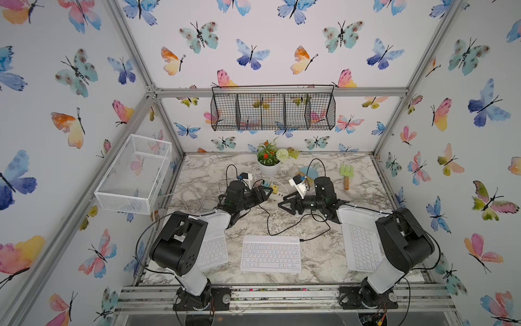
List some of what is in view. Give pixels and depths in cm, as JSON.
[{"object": "potted artificial plant", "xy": [269, 158], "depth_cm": 100.6}]
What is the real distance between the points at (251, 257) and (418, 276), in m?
0.666
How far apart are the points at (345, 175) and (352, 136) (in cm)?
23.4
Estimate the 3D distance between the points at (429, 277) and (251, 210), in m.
0.804
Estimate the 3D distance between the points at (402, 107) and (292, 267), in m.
0.913
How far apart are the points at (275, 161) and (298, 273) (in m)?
0.532
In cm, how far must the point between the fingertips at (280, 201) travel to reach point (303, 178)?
14.8
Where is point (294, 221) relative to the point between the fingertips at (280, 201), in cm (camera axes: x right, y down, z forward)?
6.9, 10.6, 9.7
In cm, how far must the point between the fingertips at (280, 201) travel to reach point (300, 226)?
17.6
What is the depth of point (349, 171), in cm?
114.3
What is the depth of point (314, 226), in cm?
94.0
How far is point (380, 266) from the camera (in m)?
0.586
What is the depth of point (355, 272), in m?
0.820
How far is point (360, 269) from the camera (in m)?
0.821
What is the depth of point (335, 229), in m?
0.930
